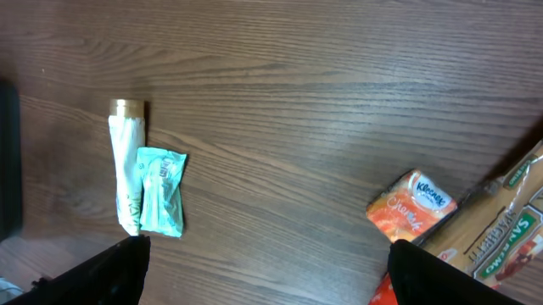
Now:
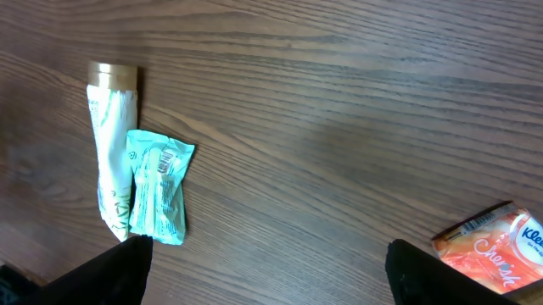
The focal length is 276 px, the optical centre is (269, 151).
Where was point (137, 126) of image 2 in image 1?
[145, 145]
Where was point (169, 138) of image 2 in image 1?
[168, 151]
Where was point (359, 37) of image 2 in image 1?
[292, 62]
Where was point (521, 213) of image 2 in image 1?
[414, 172]
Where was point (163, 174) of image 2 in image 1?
[163, 177]
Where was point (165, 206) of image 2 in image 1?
[165, 202]
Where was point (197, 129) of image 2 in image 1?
[188, 142]
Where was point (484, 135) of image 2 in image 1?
[387, 121]
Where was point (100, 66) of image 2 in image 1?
[117, 101]
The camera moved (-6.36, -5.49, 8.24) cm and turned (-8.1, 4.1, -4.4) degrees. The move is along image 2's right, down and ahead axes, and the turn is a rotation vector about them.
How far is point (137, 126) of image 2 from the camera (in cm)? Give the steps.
Match in image 1: (145, 145)
Lens distortion: small
Without the rotation = (145, 145) rotated by (8.1, -4.1, 4.4) degrees = (121, 94)
Shift in y = 94 - 126 = -32 px
Pixels from centre = 94 - 151 = -57 px
Depth = (focal length × move down - pixels from centre × move ahead) / shift = (276 × (-5.49) - (-57) × 8.24) / (-32) = (-1515.24 - (-469.68)) / (-32) = -1045.56 / (-32) = 32.7 cm
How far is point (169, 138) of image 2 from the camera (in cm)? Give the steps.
Match in image 1: (168, 151)
Lens distortion: small
Without the rotation = (168, 151) rotated by (8.1, -4.1, 4.4) degrees = (145, 102)
Shift in y = 102 - 138 = -36 px
Pixels from centre = 102 - 151 = -49 px
Depth = (focal length × move down - pixels from centre × move ahead) / shift = (276 × (-5.49) - (-49) × 8.24) / (-36) = (-1515.24 - (-403.76)) / (-36) = -1111.48 / (-36) = 30.9 cm
